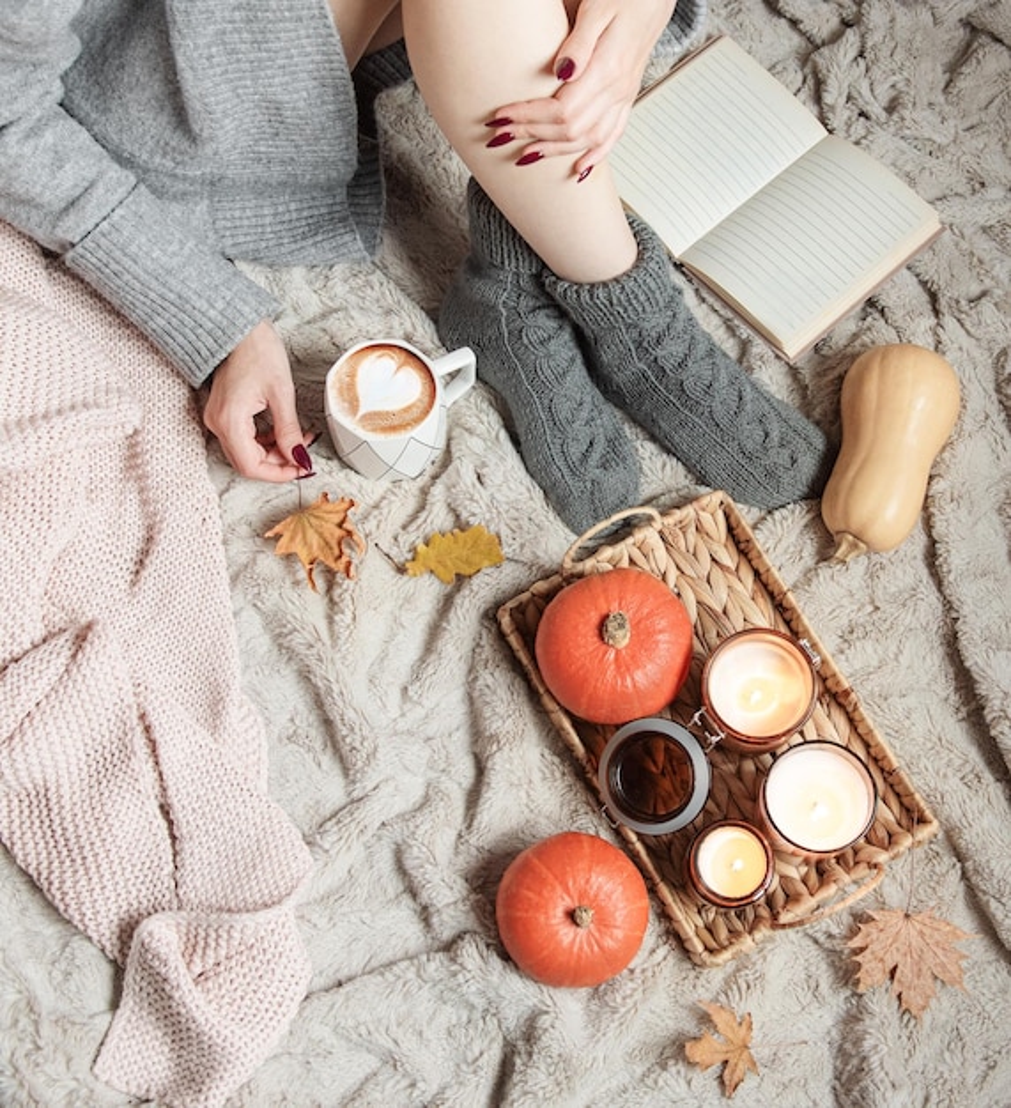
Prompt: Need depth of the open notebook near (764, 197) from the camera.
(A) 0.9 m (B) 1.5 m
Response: (B)

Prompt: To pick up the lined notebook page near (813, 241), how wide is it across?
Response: 0.1 m.

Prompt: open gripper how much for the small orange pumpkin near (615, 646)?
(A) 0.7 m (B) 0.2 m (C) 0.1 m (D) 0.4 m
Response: (C)

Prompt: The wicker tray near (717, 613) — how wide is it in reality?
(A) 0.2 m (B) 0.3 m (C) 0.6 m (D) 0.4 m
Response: (A)

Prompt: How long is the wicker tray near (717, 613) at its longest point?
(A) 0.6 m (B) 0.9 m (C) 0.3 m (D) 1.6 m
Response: (C)

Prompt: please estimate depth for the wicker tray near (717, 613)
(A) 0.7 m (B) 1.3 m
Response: (B)

